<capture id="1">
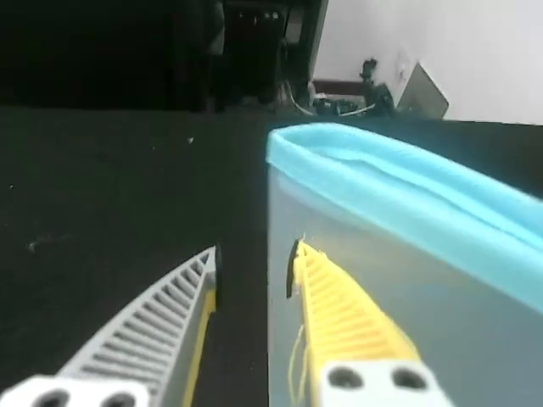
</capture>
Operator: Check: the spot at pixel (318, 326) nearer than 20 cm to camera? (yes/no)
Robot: yes
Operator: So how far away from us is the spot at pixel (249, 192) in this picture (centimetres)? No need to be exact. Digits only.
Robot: 41
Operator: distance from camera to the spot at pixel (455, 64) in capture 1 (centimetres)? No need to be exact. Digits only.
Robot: 120
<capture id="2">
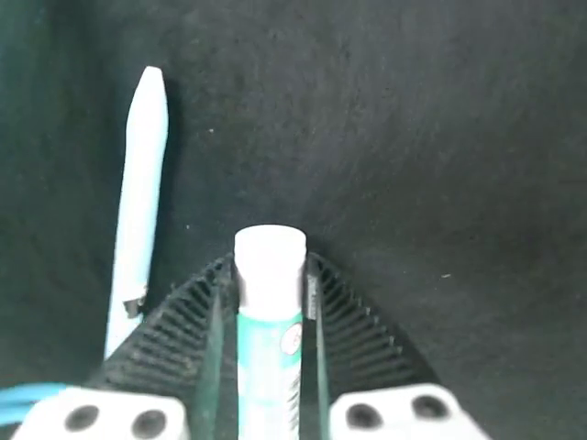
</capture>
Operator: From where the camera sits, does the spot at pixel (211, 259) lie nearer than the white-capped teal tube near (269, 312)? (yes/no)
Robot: no
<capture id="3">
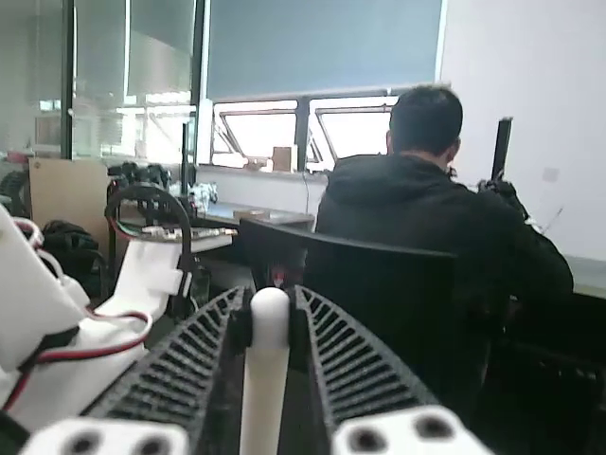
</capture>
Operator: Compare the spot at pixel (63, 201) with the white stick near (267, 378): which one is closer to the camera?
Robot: white stick near (267, 378)
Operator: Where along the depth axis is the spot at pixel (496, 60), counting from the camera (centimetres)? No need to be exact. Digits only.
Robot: 212
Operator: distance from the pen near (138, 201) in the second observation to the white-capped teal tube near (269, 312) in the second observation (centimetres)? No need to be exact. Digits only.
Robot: 5
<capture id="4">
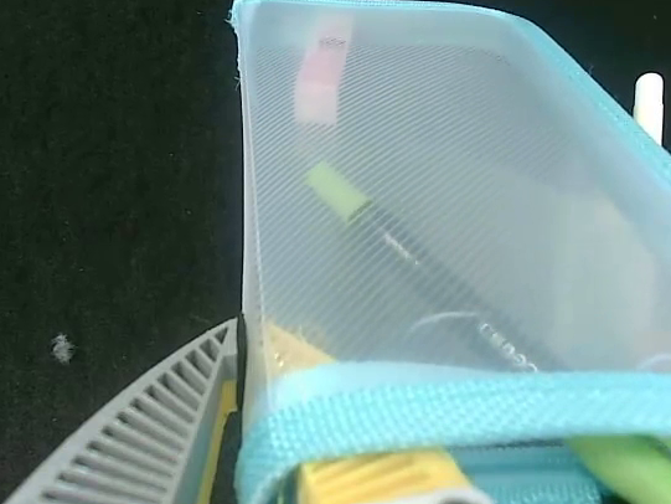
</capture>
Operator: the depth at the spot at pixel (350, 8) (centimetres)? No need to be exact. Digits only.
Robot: 26
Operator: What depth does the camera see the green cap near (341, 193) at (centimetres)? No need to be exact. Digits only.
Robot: 21
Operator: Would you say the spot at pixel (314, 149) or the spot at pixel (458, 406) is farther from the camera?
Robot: spot at pixel (314, 149)
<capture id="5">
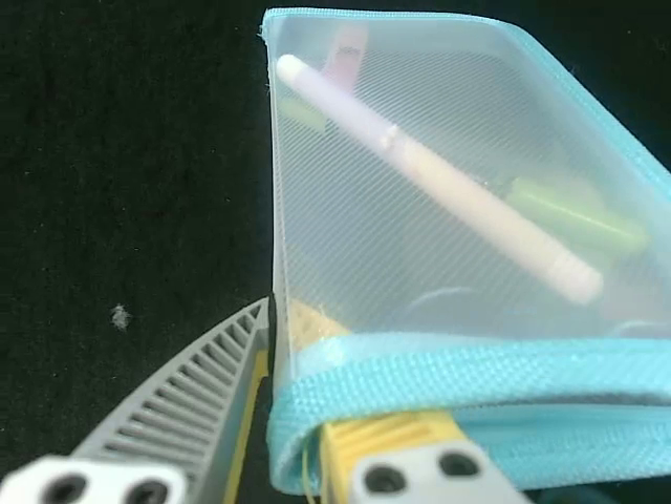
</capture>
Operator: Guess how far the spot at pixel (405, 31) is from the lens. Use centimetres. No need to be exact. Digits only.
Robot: 25
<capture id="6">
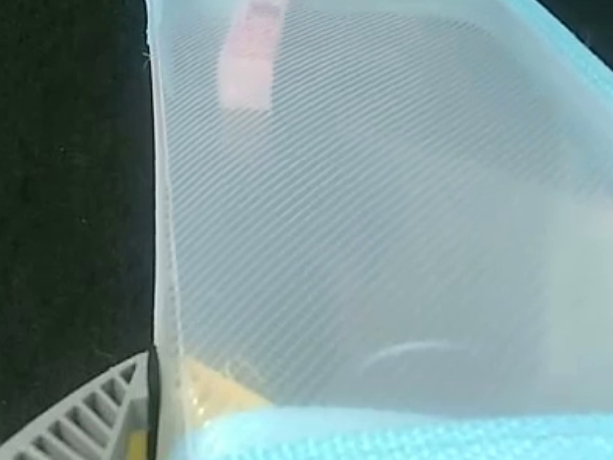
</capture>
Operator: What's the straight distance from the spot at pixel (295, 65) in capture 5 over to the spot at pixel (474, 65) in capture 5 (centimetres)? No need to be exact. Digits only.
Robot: 9
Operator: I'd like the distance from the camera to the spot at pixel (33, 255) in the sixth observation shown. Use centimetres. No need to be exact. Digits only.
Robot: 24
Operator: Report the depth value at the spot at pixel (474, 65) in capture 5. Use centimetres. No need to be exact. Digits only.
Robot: 24
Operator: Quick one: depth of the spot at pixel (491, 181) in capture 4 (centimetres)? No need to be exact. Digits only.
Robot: 21
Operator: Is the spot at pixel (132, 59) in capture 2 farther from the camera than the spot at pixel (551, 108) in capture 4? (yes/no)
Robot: no
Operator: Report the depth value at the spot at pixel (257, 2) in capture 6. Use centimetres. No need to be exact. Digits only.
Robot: 26
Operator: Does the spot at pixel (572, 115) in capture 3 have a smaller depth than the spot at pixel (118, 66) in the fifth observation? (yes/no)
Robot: no
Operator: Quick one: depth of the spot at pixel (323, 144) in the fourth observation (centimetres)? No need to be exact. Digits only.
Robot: 22
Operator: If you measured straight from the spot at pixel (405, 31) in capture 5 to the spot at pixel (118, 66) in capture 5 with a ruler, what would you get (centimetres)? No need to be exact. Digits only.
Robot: 15
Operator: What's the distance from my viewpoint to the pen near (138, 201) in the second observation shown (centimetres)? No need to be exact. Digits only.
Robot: 13
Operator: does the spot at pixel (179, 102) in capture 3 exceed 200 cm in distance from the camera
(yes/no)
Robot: yes
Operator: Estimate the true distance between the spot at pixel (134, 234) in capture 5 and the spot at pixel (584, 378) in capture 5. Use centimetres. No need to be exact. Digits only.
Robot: 22
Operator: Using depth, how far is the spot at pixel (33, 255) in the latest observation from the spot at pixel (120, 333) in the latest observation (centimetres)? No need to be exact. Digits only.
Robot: 4
